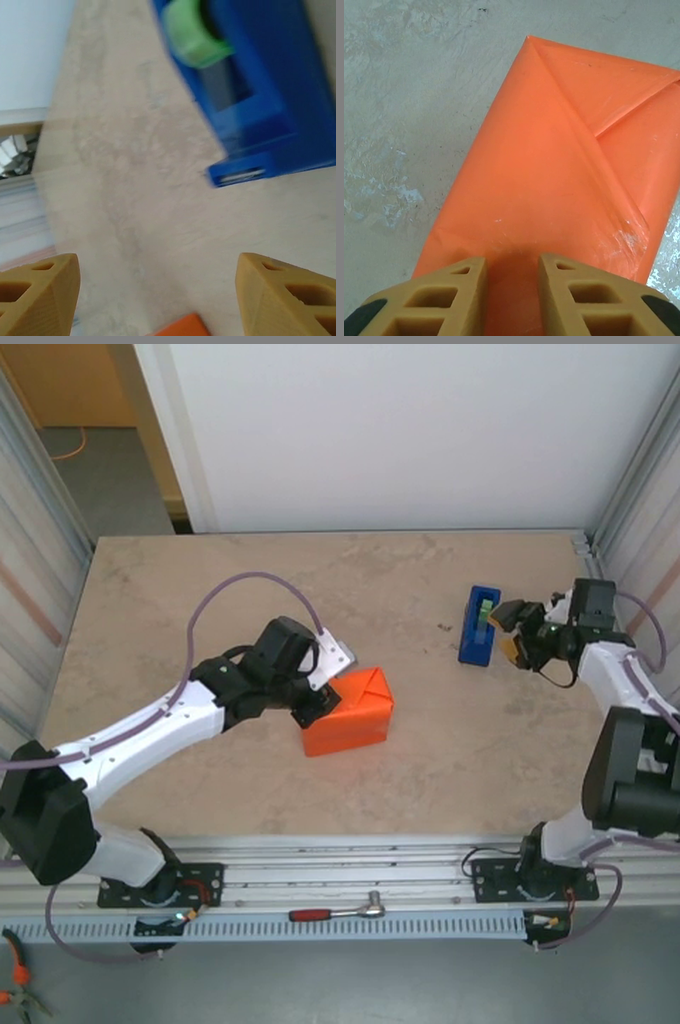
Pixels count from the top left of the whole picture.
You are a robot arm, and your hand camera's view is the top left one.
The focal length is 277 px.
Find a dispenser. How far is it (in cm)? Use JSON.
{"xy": [263, 91], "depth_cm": 13.9}
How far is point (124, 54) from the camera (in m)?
0.33
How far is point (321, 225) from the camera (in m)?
0.18
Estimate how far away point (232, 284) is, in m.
0.26
